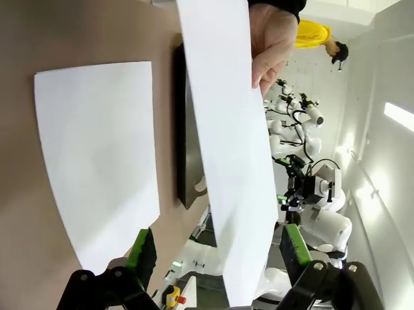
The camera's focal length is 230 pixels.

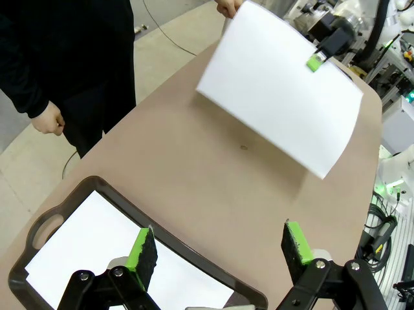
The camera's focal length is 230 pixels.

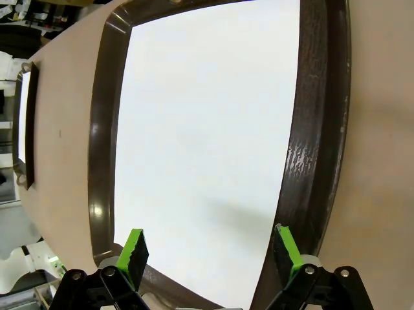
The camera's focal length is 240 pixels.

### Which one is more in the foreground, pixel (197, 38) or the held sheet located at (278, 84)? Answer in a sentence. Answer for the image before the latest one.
That's the held sheet located at (278, 84).

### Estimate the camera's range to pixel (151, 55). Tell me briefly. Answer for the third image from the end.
Around 0.346 m.

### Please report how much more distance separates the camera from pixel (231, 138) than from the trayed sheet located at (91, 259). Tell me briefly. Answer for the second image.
Roughly 0.154 m farther from the camera.

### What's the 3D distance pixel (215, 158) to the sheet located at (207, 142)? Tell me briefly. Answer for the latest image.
approx 0.016 m

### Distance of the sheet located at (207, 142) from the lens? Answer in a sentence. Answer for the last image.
I'd estimate 0.226 m.

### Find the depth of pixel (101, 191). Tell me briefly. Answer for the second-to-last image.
Roughly 0.383 m.

